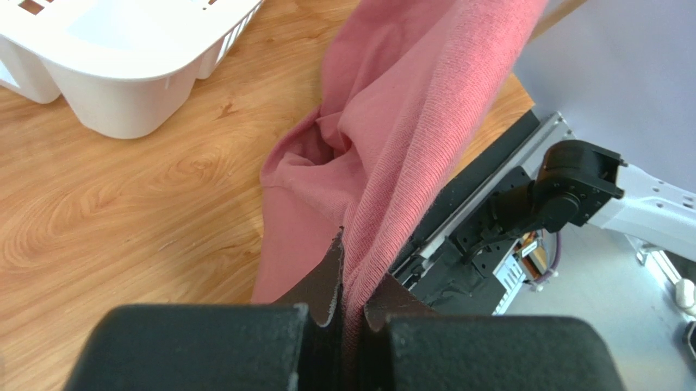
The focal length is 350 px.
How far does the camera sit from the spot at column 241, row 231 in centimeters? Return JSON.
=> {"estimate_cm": 32.1}
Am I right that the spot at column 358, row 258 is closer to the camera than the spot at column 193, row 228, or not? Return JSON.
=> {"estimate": true}
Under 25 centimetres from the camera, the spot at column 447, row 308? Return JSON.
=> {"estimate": false}
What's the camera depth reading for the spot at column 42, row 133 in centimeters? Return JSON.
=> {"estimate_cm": 27.1}
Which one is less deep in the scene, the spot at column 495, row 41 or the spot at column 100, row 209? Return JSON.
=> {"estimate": "spot at column 495, row 41"}
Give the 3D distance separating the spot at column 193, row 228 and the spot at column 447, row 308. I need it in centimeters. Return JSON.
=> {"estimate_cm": 27.9}
